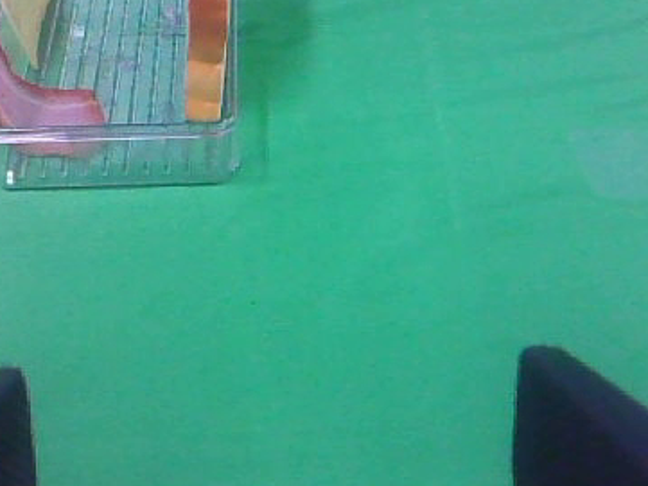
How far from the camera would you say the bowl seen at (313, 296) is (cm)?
Not visible

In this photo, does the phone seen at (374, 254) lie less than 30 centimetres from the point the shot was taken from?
Not in this picture

